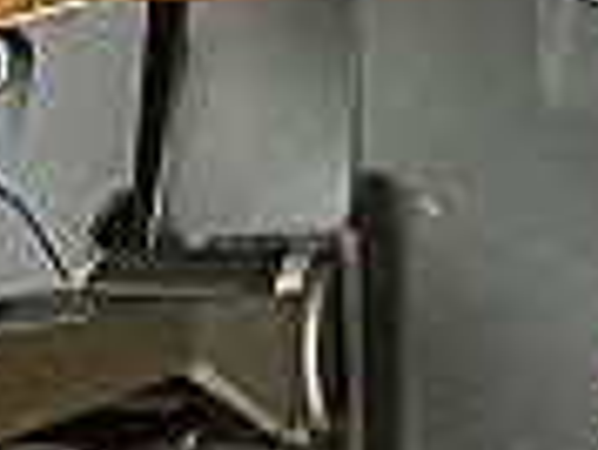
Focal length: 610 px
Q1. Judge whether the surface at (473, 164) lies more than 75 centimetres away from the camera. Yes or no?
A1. no

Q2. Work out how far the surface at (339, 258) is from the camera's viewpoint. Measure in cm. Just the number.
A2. 38.6

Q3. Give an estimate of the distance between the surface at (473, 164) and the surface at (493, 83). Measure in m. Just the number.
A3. 0.059

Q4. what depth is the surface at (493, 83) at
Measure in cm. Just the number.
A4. 41.7

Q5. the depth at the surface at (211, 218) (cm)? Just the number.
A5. 50.4

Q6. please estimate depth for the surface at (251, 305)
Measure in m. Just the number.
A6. 0.302

